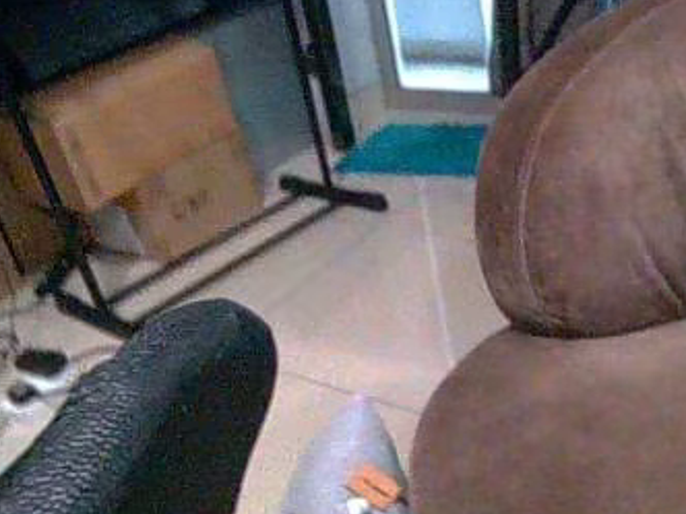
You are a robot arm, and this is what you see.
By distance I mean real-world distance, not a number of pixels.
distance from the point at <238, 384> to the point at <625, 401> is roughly 66.7 cm
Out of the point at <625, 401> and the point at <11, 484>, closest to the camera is the point at <11, 484>.
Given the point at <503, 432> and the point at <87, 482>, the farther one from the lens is the point at <503, 432>.
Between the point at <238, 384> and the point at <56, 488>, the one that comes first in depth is the point at <56, 488>.
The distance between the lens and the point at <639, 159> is 77.7 cm.
